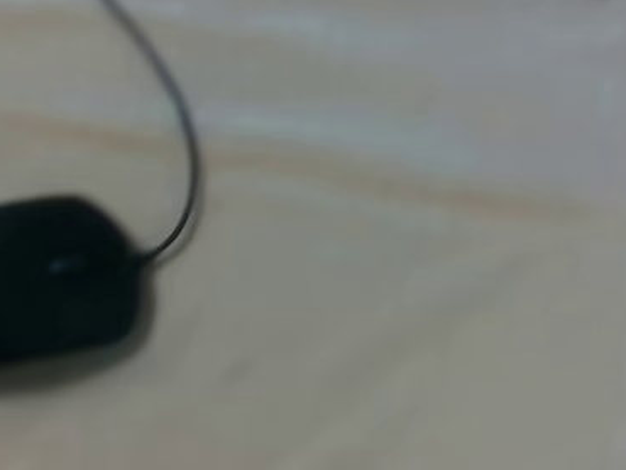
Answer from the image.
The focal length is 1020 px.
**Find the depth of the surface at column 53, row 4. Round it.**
About 0.40 m.

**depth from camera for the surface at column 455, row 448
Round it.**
About 0.38 m.

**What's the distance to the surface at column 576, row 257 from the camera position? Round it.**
About 0.40 m.

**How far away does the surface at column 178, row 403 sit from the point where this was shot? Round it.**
About 0.37 m.

